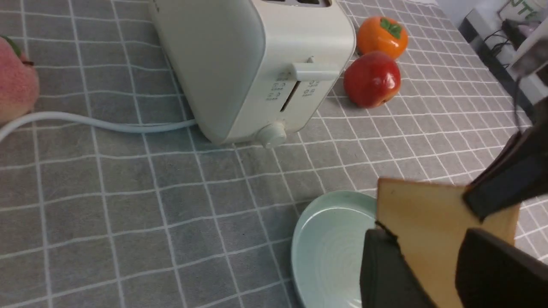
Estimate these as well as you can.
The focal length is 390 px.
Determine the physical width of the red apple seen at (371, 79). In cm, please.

7.9 cm

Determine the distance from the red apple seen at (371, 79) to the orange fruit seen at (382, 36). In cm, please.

12.5 cm

